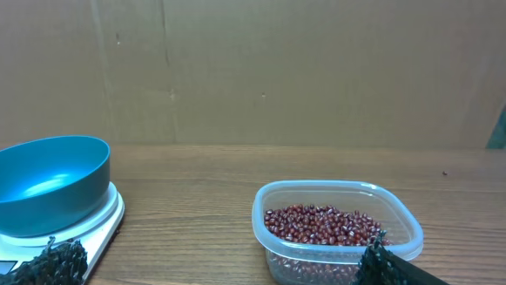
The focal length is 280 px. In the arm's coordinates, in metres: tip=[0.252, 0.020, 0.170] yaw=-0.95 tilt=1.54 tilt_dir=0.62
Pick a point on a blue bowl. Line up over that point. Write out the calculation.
Blue bowl: pixel (27, 179)
Spot straight below the gripper: below the image
Error right in the image ≈ -0.284 m
Error up in the image ≈ 0.270 m
Image right, in the arm's axes = (cos(yaw), sin(yaw)) = (cos(-0.95), sin(-0.95)) = (0.582, -0.813)
Image up, in the arm's axes = (-sin(yaw), cos(yaw)) = (0.813, 0.582)
Move = error right · image right + error up · image up = -0.284 · (0.582, -0.813) + 0.270 · (0.813, 0.582) = (0.054, 0.388) m
Target = tip + move = (0.252, 0.020) + (0.054, 0.388) = (0.306, 0.408) m
Distance to move = √(0.054² + 0.388²) = 0.392 m
Lined up already (within 0.02 m)? 0.392 ≥ 0.02, so no
